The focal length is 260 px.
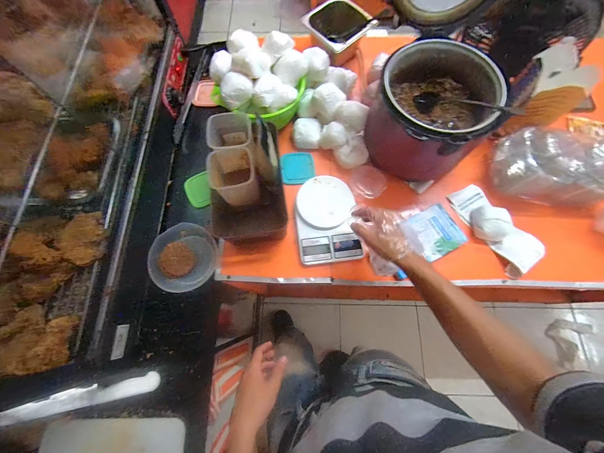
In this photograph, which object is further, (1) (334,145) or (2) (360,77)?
(2) (360,77)

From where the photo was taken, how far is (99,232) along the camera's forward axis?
1.555 feet

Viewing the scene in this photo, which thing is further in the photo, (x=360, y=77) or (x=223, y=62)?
(x=360, y=77)

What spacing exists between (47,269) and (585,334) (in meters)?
2.164

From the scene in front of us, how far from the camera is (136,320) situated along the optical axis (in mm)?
581

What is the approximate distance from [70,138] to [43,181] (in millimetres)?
102

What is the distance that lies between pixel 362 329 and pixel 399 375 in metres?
0.935

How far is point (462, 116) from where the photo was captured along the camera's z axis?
0.596 metres

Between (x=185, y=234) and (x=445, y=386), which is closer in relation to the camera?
(x=185, y=234)

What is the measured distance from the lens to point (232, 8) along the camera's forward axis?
2.059 metres

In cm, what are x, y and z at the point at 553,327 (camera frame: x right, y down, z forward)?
(126.4, 50.5, 129.2)

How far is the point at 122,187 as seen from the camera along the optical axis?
53.8 centimetres

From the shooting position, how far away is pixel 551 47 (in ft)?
1.999

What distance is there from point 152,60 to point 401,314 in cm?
134.0

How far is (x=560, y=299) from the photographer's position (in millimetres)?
1248

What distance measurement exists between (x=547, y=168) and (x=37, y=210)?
1.018m

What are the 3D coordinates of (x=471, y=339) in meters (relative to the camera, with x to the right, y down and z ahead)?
(0.236, 0.157, 0.357)

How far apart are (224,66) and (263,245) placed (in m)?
0.448

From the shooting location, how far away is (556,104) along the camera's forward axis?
0.600 meters

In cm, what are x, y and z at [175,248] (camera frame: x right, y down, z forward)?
(-29.8, 5.2, 60.4)

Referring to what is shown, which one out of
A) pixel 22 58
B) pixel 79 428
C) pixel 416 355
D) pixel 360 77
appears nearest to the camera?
pixel 22 58

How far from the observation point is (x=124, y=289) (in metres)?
0.576

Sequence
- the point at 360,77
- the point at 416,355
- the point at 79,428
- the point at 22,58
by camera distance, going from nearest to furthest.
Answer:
the point at 22,58 < the point at 79,428 < the point at 360,77 < the point at 416,355
